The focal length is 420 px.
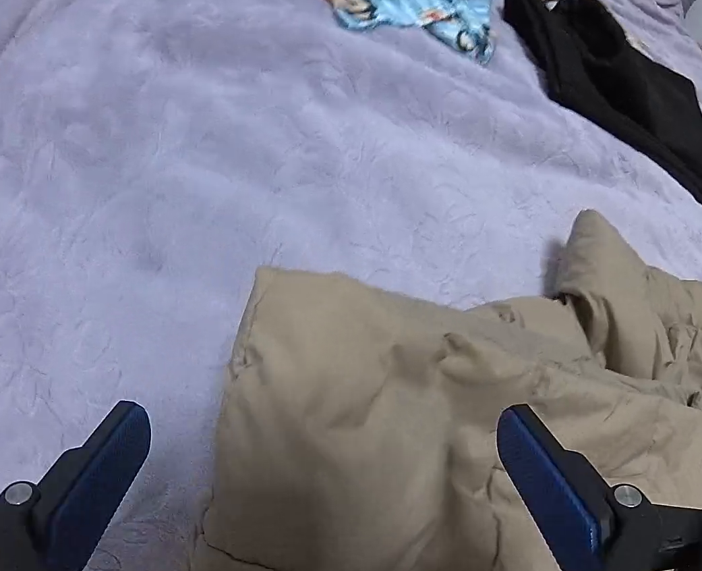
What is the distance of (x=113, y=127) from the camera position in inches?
8.45

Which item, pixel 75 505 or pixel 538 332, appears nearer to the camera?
pixel 75 505

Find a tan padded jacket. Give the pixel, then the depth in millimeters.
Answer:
(404, 432), 153 millimeters

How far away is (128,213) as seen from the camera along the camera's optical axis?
19.9cm

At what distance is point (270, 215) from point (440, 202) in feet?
0.357

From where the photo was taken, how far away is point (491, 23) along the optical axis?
1.347 feet

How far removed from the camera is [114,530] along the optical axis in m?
0.141

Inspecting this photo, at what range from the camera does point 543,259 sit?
28.0 cm

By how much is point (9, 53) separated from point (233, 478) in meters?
0.347

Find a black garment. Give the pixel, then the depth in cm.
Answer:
(633, 93), 36.9 cm

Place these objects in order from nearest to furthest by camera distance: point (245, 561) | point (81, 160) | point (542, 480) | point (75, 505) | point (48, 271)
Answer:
1. point (75, 505)
2. point (542, 480)
3. point (245, 561)
4. point (48, 271)
5. point (81, 160)

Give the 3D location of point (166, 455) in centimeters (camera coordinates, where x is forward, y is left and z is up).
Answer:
(16.2, 8.1, -7.6)

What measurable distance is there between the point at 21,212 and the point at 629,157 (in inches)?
20.60

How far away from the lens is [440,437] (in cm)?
15.5

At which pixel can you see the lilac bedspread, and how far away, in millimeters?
[48,174], 191 millimeters

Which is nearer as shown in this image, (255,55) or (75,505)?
(75,505)

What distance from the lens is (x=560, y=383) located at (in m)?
0.158

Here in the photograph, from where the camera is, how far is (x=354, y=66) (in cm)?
27.0

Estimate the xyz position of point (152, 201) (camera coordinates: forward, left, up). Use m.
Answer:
(0.205, 0.106, 0.046)

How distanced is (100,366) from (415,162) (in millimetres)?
220
